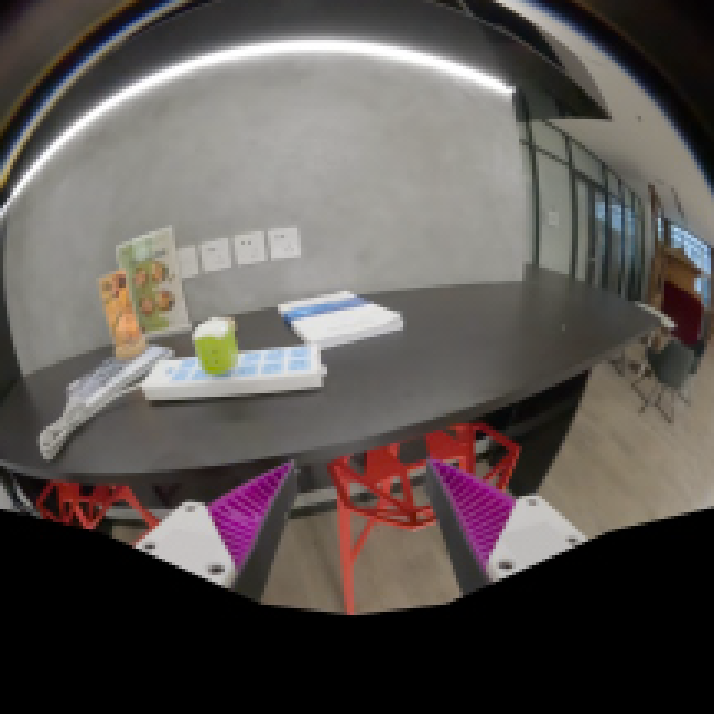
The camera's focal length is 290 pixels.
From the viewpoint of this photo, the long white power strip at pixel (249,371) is 17.0 inches away.
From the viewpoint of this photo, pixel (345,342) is 22.9 inches away.
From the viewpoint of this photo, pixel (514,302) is 31.1 inches away.
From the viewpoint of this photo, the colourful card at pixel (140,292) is 25.3 inches away.
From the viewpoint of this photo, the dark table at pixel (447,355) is 20.4 inches away.
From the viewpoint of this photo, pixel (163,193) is 23.1 inches away.
